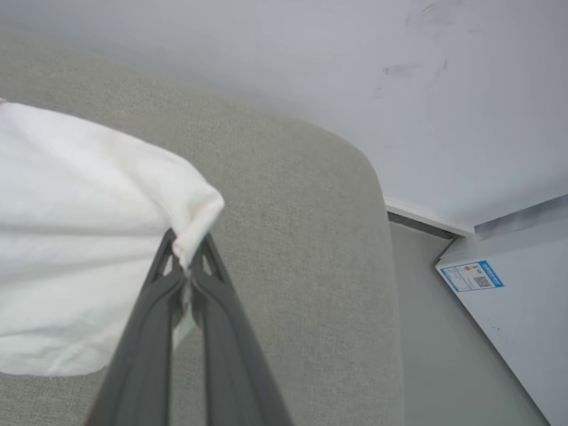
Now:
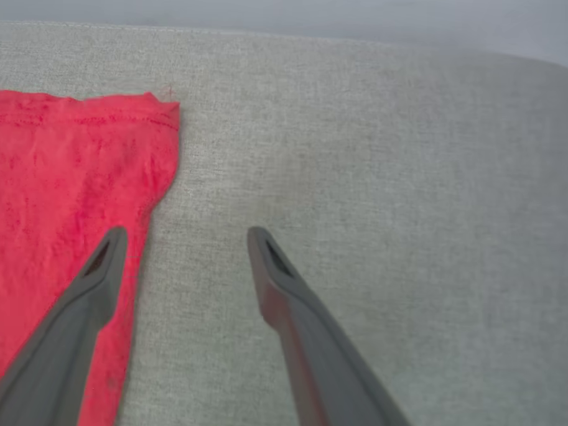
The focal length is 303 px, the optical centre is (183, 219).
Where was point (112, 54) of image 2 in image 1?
[74, 53]
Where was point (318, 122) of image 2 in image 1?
[187, 111]
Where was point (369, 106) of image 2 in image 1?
[215, 110]
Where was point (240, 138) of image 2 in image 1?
[142, 108]
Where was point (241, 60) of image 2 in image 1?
[150, 74]
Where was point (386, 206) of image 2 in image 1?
[217, 154]
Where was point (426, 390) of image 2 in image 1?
[232, 247]
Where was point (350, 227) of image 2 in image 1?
[197, 160]
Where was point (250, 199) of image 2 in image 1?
[143, 136]
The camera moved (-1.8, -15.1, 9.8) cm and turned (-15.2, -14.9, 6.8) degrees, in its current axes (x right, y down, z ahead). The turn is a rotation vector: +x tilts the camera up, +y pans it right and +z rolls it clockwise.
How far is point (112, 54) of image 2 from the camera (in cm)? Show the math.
Same point in image 1: (74, 53)
Lens distortion: small
With the camera's turn undone = (74, 53) rotated by (15.2, 14.9, -6.8) degrees = (119, -41)
Parallax in y = -41 - 54 = -95 px
Pixels from centre = -41 - 219 = -260 px
Depth = (focal length × move down - pixels from centre × move ahead) / parallax = (303 × (-15.1) - (-260) × 9.8) / (-95) = (-4575.3 - (-2548)) / (-95) = -2027.3 / (-95) = 21.3 cm
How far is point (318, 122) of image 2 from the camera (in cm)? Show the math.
Same point in image 1: (187, 111)
Lens distortion: small
With the camera's turn undone = (187, 111) rotated by (15.2, 14.9, -6.8) degrees = (254, -3)
Parallax in y = -3 - 122 = -125 px
Pixels from centre = -3 - 219 = -222 px
Depth = (focal length × move down - pixels from centre × move ahead) / parallax = (303 × (-15.1) - (-222) × 9.8) / (-125) = (-4575.3 - (-2175.6)) / (-125) = -2399.7 / (-125) = 19.2 cm
